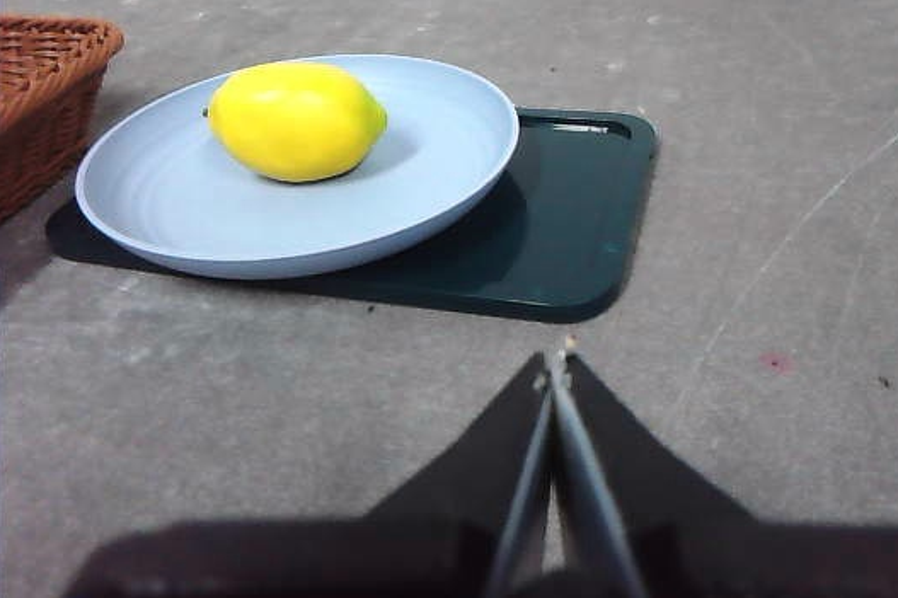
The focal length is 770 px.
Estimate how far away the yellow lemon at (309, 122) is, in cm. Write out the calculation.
Physical span ≈ 7.7 cm
Edge pixels: (210, 122), (385, 122)
Apparent span = 385 − 210 = 175 px
Distance = focal length × physical span ÷ apparent span = 770 × 7.7 ÷ 175 = 33.9 cm
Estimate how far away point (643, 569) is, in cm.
6.9
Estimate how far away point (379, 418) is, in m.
0.266
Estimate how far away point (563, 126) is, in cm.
42.2
